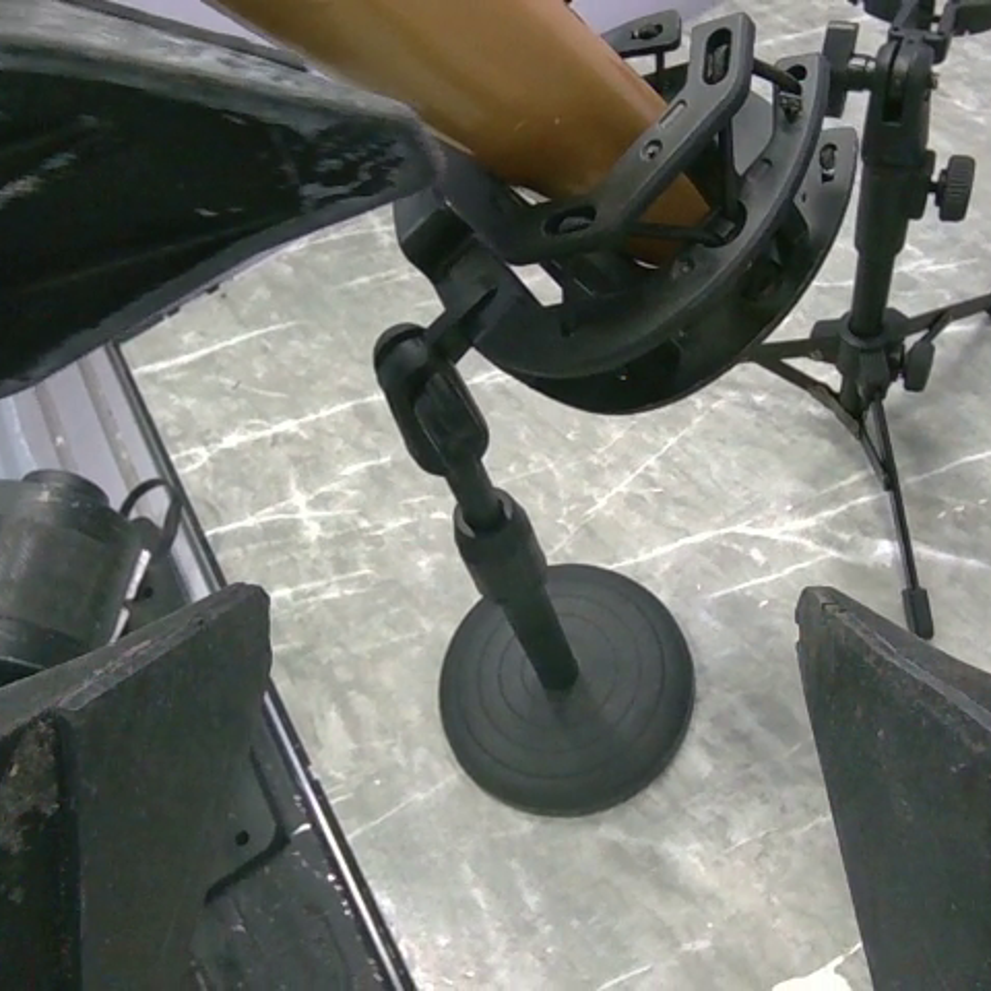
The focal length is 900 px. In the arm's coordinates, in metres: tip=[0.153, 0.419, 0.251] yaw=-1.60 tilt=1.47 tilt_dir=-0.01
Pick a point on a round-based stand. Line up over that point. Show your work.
Round-based stand: at (562, 752)
Going straight down, the gripper lands at: (672, 883)
Offset right in the picture ≈ -0.040 m
Offset up in the picture ≈ 0.048 m
Picture right, in the arm's axes = (cos(yaw), sin(yaw)) = (cos(-1.60), sin(-1.60)) = (-0.029, -1.000)
Picture up, in the arm's axes = (-sin(yaw), cos(yaw)) = (1.000, -0.029)
Move = offset right × picture right + offset up × picture up = -0.040 × (-0.029, -1.000) + 0.048 × (1.000, -0.029) = (0.049, 0.039) m
New position = tip + move = (0.153, 0.419) + (0.049, 0.039) = (0.202, 0.458) m
Distance to move = √(0.049² + 0.039²) = 0.063 m
Lined up before moving (within 0.02 m)? 0.063 ≥ 0.02, so no
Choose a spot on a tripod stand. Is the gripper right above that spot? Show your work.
Tripod stand: at (878, 341)
Going straight down, the gripper lands at: (672, 883)
Offset right in the picture ≈ 0.105 m
Offset up in the picture ≈ 0.191 m
Picture right, in the arm's axes = (cos(yaw), sin(yaw)) = (cos(-1.60), sin(-1.60)) = (-0.029, -1.000)
Picture up, in the arm's axes = (-sin(yaw), cos(yaw)) = (1.000, -0.029)
Move = offset right × picture right + offset up × picture up = 0.105 × (-0.029, -1.000) + 0.191 × (1.000, -0.029) = (0.188, -0.111) m
New position = tip + move = (0.153, 0.419) + (0.188, -0.111) = (0.341, 0.308) m
Distance to move = √(0.188² + (-0.111)²) = 0.218 m
Lined up (within 0.02 m)? 0.218 ≥ 0.02, so no
